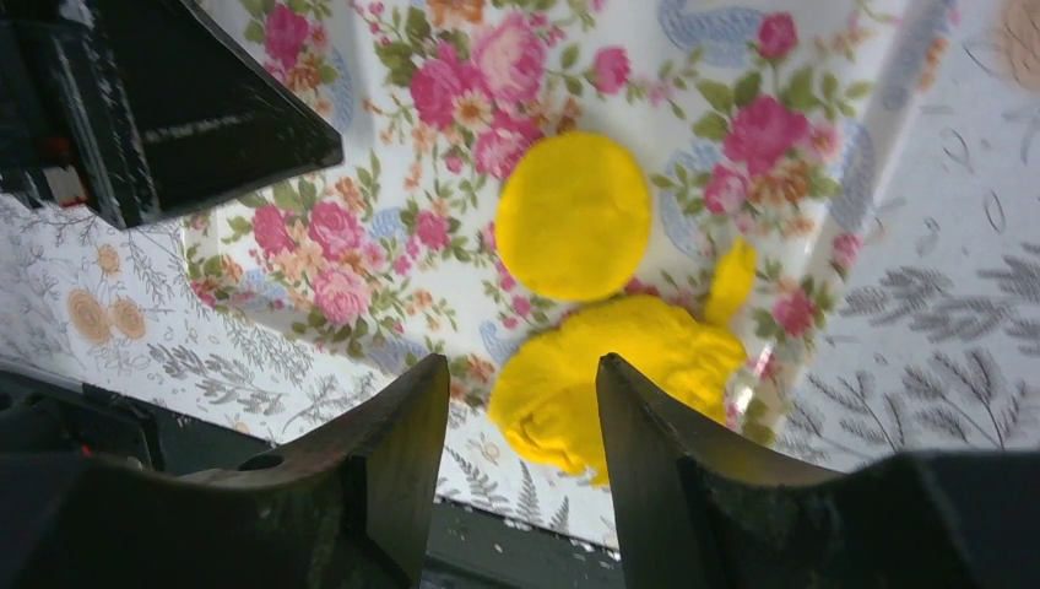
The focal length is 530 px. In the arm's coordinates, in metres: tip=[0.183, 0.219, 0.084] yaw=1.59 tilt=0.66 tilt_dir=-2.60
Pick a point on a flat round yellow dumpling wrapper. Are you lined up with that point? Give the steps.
Flat round yellow dumpling wrapper: pixel (572, 215)
Spot straight below the gripper: (586, 296)
Offset right in the image ≈ -0.006 m
Offset up in the image ≈ 0.032 m
Image right, in the arm's axes = (cos(yaw), sin(yaw)) = (cos(1.59), sin(1.59)) = (-0.019, 1.000)
Image up, in the arm's axes = (-sin(yaw), cos(yaw)) = (-1.000, -0.019)
Move = offset right * image right + offset up * image up = -0.006 * (-0.019, 1.000) + 0.032 * (-1.000, -0.019) = (-0.032, -0.007) m
Goal = tip + move = (0.183, 0.219) + (-0.032, -0.007) = (0.151, 0.212) m
Distance to move = sqrt((-0.032)^2 + (-0.007)^2) = 0.033 m
Lined up (within 0.02 m)? 0.033 >= 0.02, so no
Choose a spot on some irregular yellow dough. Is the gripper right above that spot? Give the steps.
Irregular yellow dough: pixel (640, 336)
Spot straight below the gripper: (586, 296)
Offset right in the image ≈ 0.023 m
Offset up in the image ≈ -0.011 m
Image right, in the arm's axes = (cos(yaw), sin(yaw)) = (cos(1.59), sin(1.59)) = (-0.019, 1.000)
Image up, in the arm's axes = (-sin(yaw), cos(yaw)) = (-1.000, -0.019)
Move = offset right * image right + offset up * image up = 0.023 * (-0.019, 1.000) + (-0.011) * (-1.000, -0.019) = (0.011, 0.023) m
Goal = tip + move = (0.183, 0.219) + (0.011, 0.023) = (0.194, 0.242) m
Distance to move = sqrt(0.011^2 + 0.023^2) = 0.025 m
Lined up (within 0.02 m)? 0.025 >= 0.02, so no
